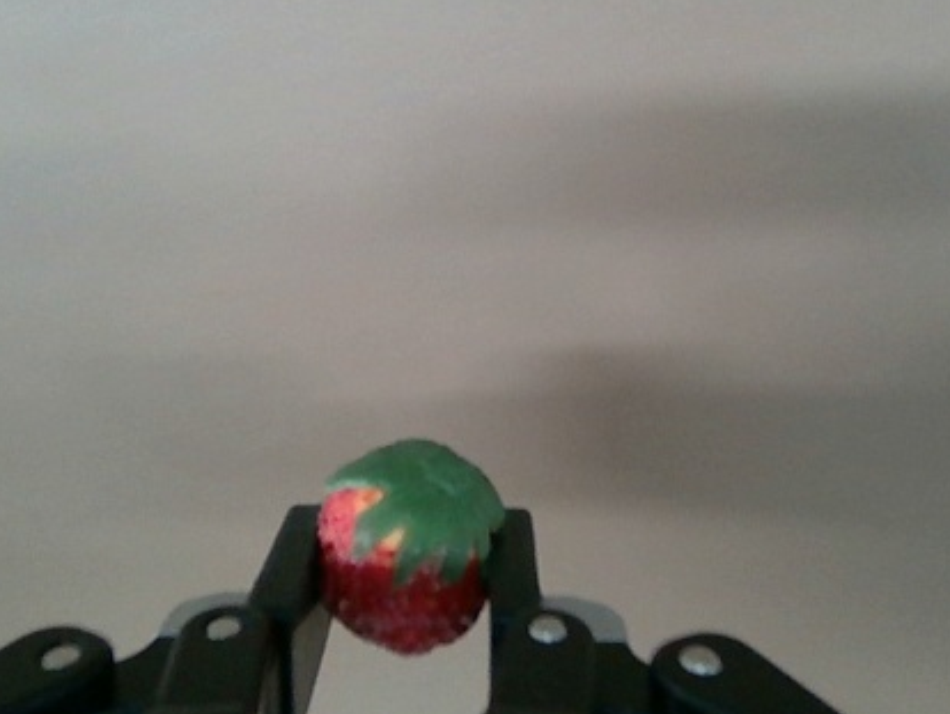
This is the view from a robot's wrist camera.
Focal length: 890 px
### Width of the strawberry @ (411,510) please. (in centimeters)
2.7

